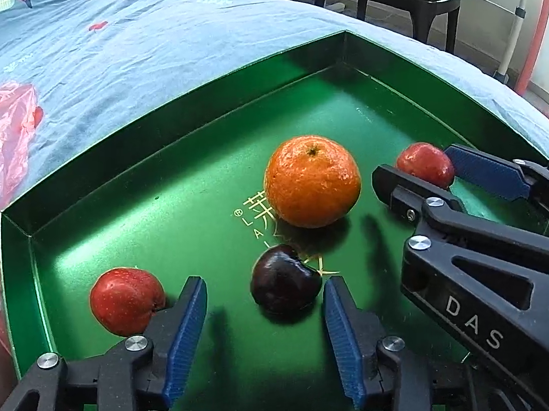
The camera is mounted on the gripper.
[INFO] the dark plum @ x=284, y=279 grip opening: 0.029 m.
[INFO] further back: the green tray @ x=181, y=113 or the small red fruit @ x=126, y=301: The green tray.
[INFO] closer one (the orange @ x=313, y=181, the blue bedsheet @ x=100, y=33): The orange.
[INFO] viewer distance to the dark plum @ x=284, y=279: 0.119 m.
